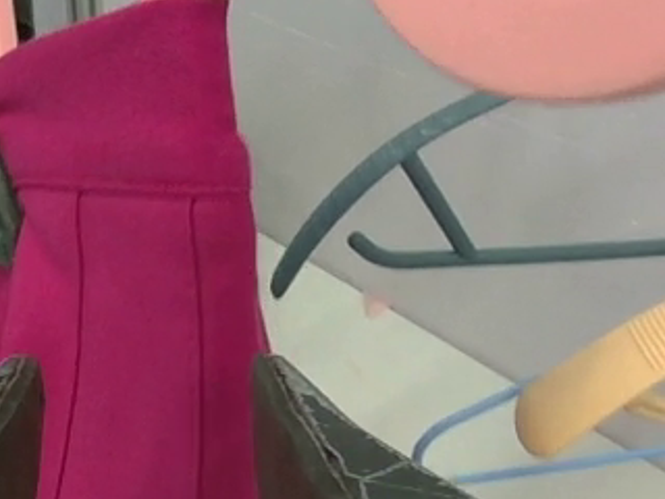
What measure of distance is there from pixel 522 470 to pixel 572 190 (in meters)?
0.221

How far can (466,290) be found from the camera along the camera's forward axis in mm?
829

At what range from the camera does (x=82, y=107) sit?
195mm

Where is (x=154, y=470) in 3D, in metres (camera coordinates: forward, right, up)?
(0.186, -0.038, -0.047)

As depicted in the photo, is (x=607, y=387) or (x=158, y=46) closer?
(x=158, y=46)

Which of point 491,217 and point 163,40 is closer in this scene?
point 163,40

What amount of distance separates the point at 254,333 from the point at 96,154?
2.05 inches

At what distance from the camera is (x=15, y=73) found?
0.219 m

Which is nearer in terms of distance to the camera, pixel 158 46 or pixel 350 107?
pixel 158 46

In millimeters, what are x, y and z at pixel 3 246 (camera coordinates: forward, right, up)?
(227, -87, 1)

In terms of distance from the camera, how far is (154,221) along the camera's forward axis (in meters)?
0.179

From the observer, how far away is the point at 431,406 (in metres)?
0.800

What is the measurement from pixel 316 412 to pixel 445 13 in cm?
5.7

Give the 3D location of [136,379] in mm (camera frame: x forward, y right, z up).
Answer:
(186, -42, -28)

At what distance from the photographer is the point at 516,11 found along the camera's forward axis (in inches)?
4.80

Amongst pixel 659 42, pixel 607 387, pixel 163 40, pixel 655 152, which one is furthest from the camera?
pixel 655 152

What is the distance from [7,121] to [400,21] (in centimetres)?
13.3

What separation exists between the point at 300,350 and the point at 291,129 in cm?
21.2

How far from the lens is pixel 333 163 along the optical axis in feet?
2.831

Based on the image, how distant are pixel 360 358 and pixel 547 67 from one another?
730 mm

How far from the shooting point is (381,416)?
785 mm

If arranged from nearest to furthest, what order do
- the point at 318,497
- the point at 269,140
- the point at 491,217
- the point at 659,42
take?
the point at 318,497 < the point at 659,42 < the point at 491,217 < the point at 269,140

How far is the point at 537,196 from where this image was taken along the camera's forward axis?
2.437ft
